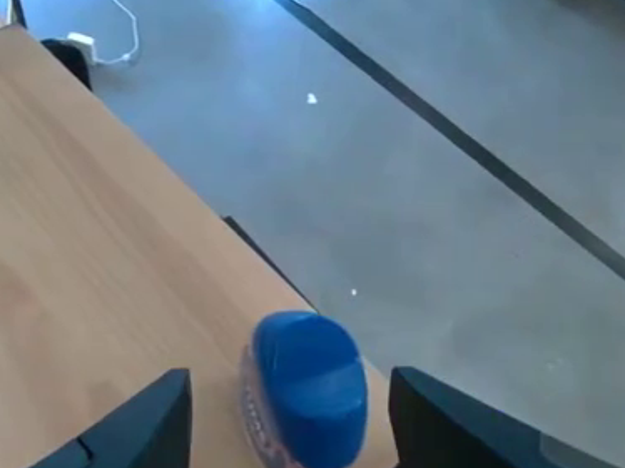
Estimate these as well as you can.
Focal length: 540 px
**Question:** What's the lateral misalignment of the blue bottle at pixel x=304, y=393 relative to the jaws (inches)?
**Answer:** 0.4 in to the right or so.

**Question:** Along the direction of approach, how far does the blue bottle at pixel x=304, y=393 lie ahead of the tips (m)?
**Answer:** Roughly 0.085 m ahead of the tips.

